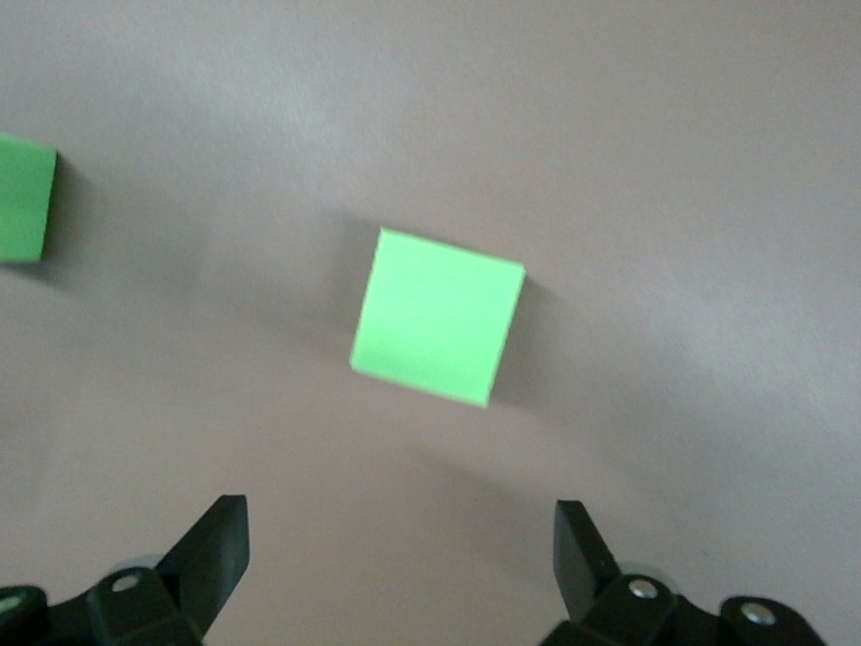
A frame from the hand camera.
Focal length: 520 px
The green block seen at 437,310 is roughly 60 millimeters across.
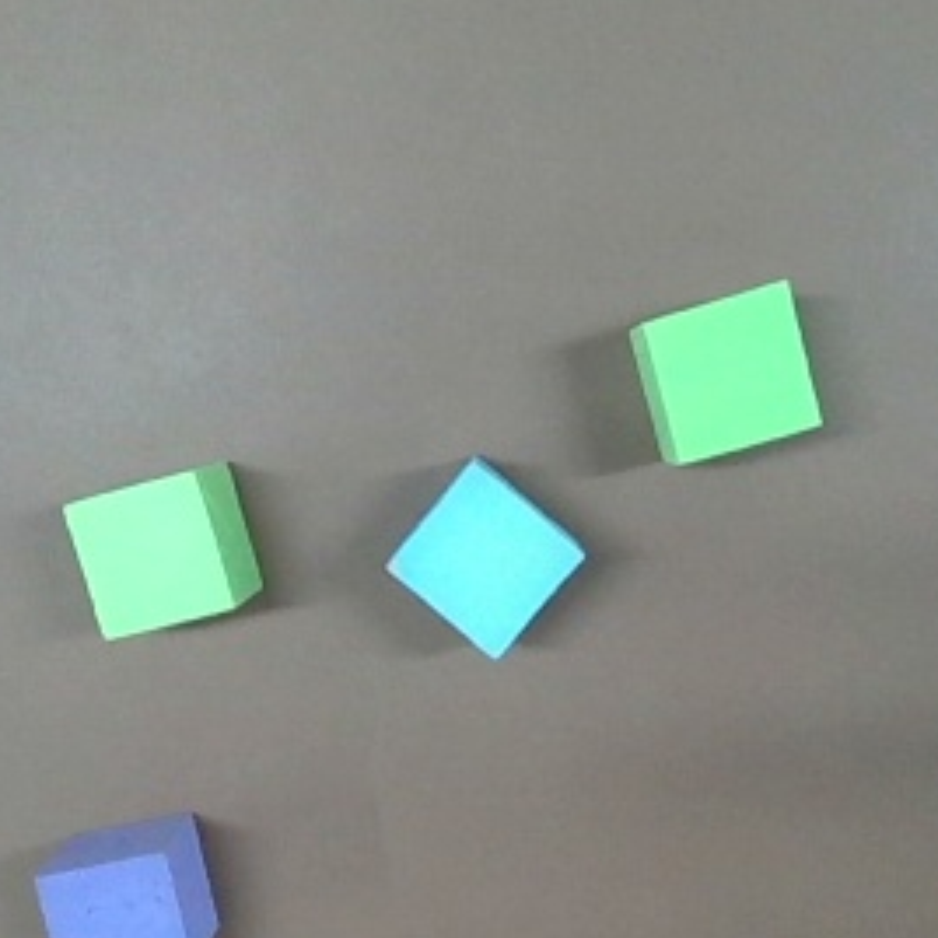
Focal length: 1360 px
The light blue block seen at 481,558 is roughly 61 millimeters across.
